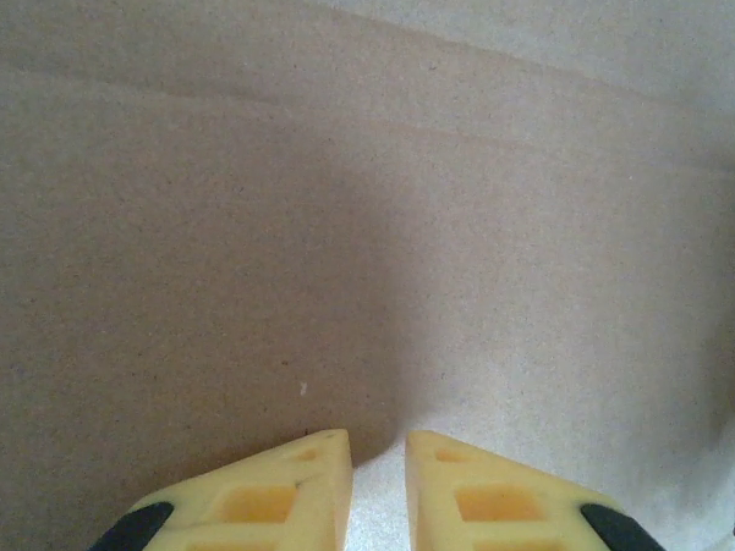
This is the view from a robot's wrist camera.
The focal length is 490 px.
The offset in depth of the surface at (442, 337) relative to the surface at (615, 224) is -3 centimetres.
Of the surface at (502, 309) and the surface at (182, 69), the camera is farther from the surface at (502, 309).
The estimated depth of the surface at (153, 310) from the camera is 8 centimetres.
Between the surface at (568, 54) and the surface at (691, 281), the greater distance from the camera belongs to the surface at (691, 281).
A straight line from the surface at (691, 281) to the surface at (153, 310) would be 17 centimetres long.
